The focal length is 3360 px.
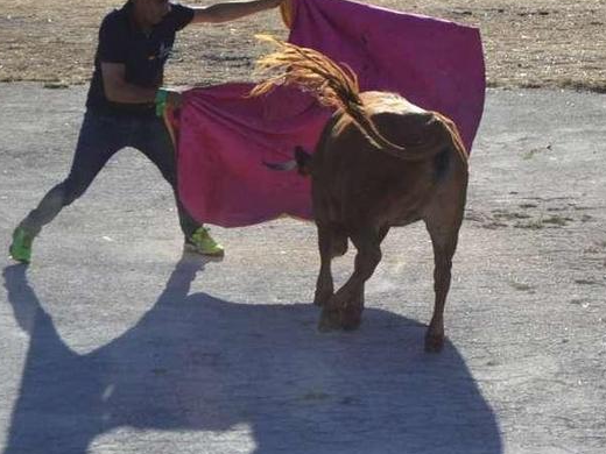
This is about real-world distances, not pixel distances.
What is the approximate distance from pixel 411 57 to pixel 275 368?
11.3 ft

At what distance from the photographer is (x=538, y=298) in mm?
16376

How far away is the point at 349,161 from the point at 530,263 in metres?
3.17

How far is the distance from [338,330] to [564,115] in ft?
35.3

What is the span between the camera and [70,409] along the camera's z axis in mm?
13304

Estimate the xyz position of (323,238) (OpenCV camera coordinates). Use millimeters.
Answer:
(93, 50, 15322)

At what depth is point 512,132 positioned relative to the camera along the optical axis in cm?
2463

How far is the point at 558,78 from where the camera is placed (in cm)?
2890

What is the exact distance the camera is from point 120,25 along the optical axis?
53.6 feet

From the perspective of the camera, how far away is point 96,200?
20.3 metres

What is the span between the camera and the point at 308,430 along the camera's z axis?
12898mm

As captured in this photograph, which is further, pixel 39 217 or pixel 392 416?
pixel 39 217

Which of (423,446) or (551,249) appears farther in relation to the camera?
(551,249)

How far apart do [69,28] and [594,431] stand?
22354 mm

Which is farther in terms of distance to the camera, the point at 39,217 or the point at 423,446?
the point at 39,217

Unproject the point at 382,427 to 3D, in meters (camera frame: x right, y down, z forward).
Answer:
(0.31, 0.77, 12.95)

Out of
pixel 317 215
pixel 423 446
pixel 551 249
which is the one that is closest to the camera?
pixel 423 446

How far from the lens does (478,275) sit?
17228 mm

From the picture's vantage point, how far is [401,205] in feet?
47.1

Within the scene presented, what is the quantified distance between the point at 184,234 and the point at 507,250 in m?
1.74

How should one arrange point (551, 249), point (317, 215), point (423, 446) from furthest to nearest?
point (551, 249), point (317, 215), point (423, 446)

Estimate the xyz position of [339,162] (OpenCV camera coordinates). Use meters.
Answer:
(0.16, -0.28, 14.74)

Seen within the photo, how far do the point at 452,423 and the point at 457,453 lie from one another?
2.01 ft
